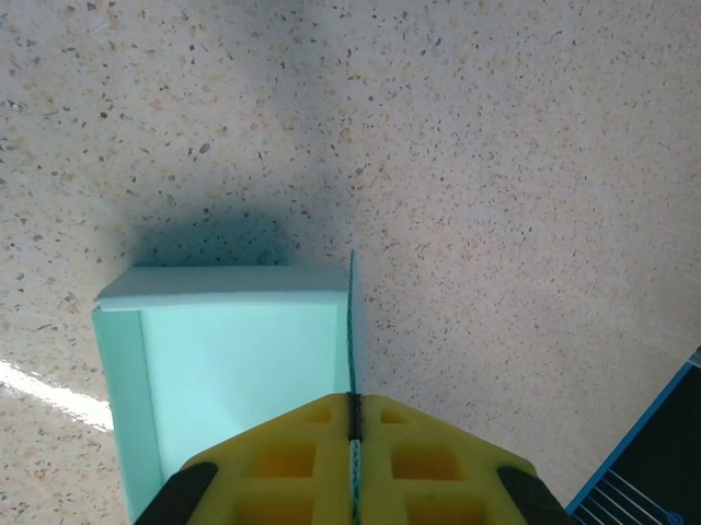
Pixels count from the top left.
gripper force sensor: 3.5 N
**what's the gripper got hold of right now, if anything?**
a side wall of the mint-green box

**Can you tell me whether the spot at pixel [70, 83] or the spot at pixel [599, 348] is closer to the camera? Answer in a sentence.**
Weighing the spot at pixel [70, 83] against the spot at pixel [599, 348] for camera distance, the nearer is the spot at pixel [70, 83].

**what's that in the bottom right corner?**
a dark flat object with a blue edge and pale lines

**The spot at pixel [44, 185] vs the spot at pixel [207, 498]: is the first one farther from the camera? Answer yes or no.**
Yes.

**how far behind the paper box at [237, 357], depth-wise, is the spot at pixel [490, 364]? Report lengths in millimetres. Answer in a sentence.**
Taking the paper box at [237, 357] as the reference, the spot at pixel [490, 364] is farther away by 156 mm.

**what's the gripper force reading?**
3.5 N

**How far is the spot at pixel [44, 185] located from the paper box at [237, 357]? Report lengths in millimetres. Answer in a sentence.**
The vector from the spot at pixel [44, 185] to the paper box at [237, 357] has a length of 116 mm.

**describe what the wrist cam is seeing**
Yellow gripper fingers are pinching the side of an open, empty mint-green box on a speckled light surface, with a dark blue-edged object at the lower right.

